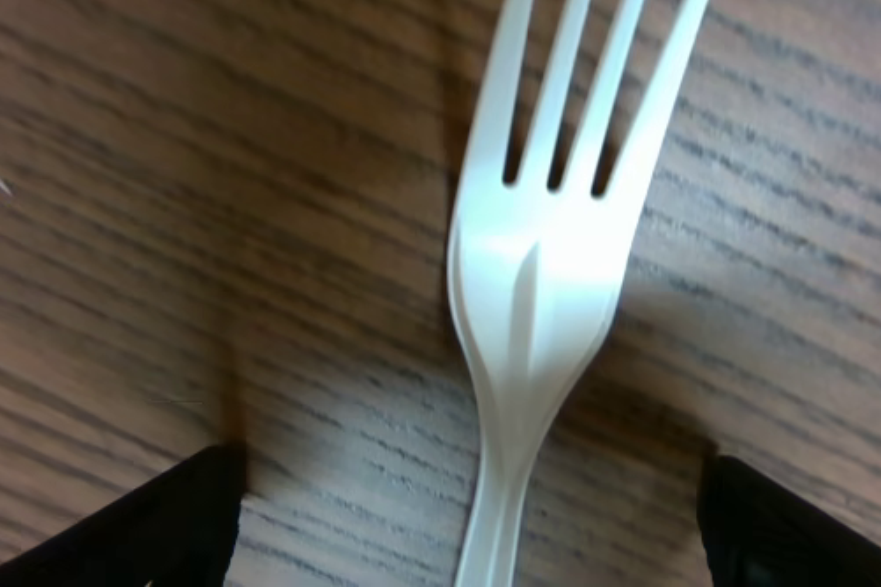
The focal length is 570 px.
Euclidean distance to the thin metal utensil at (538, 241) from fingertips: 1.6 inches
